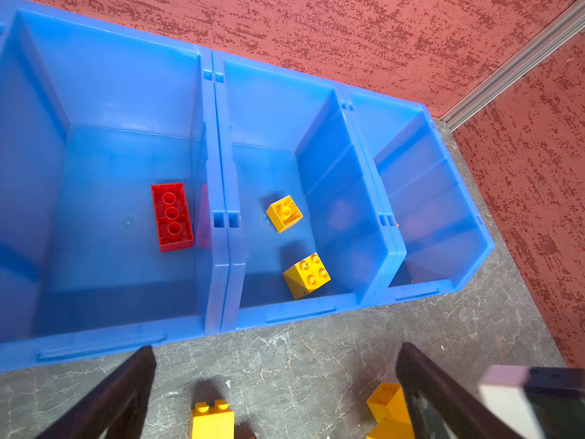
Input: If you reflected this image in a mirror held along its side edge, would the reflection show the yellow brick at (211, 419) to the left or right of the yellow lego at (306, 276)?
Output: right
Input: If this photo were rotated 180 degrees, which side of the yellow brick at (211, 419) would the yellow lego at (306, 276) be on: left or right?
Output: left
Input: A horizontal line sweeps down the photo from the top edge. Which of the yellow brick at (211, 419) or the yellow lego at (306, 276) does it touch first?
Output: the yellow lego
Input: Would the red lego at (174, 232) mostly fit inside a crop of the image's left half?
Output: yes
